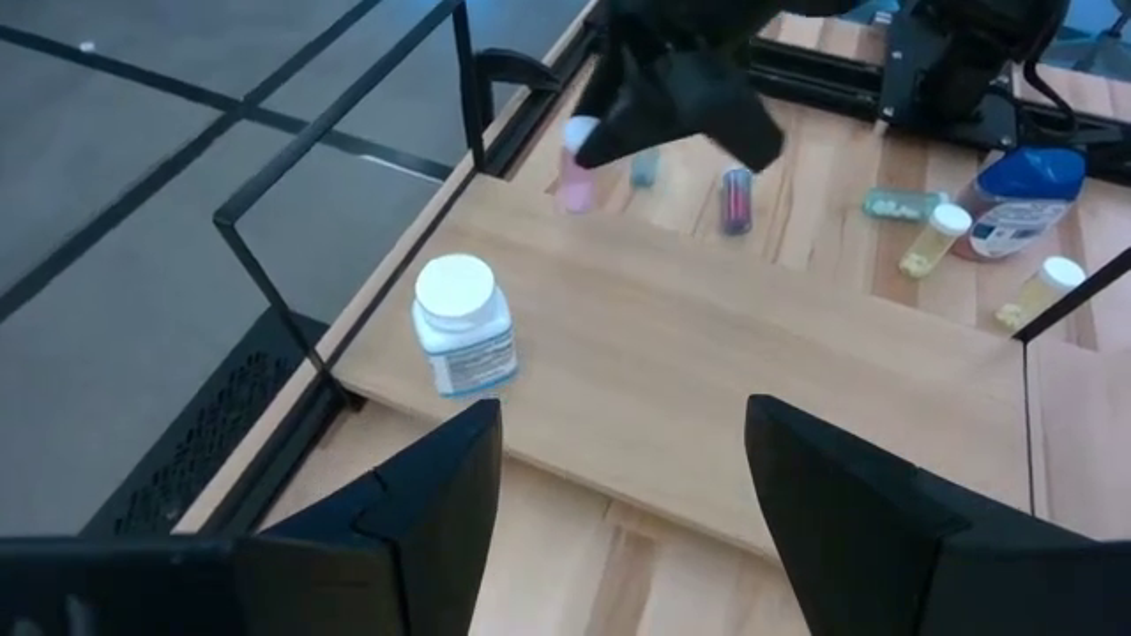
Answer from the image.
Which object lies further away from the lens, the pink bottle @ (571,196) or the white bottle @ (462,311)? pink bottle
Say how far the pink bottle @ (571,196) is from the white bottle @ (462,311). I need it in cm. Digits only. 14.0
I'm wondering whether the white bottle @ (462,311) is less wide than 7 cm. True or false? true
